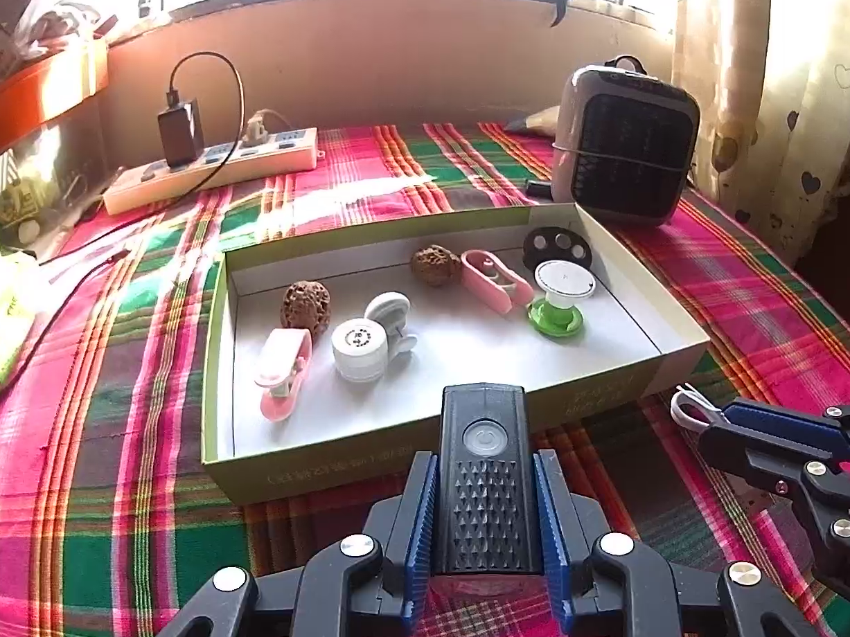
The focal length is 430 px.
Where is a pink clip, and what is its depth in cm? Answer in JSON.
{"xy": [488, 280], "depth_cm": 24.2}
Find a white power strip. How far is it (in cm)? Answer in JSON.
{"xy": [292, 151], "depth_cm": 36.2}
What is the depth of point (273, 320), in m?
0.225
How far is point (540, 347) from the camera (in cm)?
23.4
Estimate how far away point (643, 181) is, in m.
0.312
